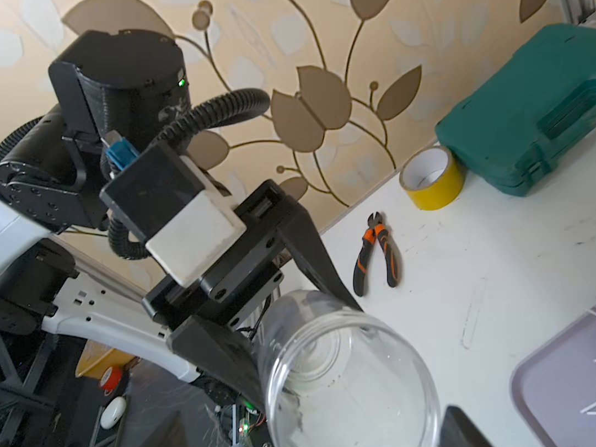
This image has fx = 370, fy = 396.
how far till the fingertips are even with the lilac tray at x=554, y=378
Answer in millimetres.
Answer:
201 mm
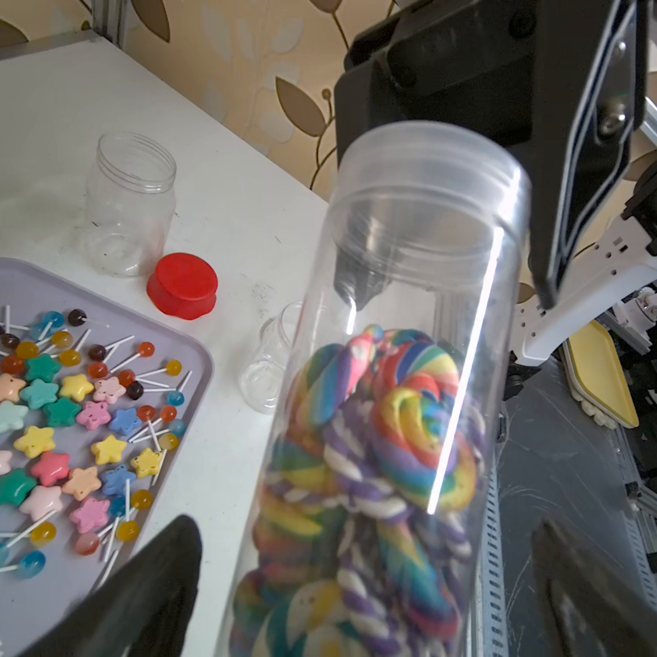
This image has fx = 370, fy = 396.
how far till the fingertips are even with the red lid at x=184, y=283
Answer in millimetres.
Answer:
321 mm
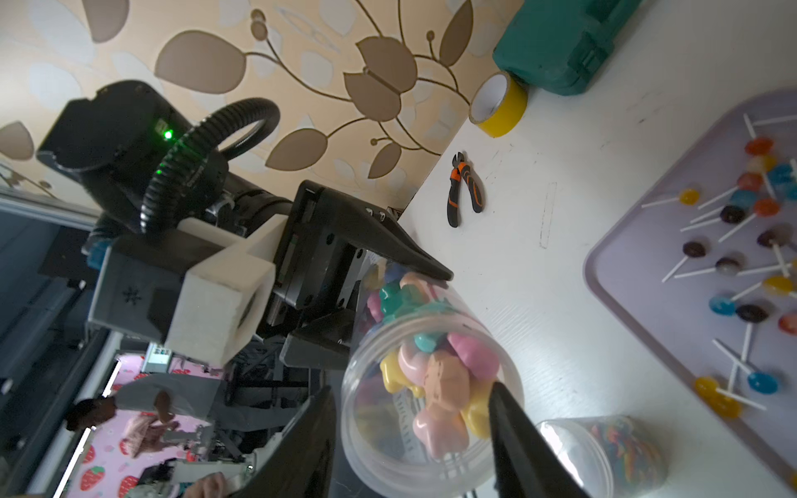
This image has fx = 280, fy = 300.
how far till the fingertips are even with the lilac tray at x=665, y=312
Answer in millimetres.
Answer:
140 mm
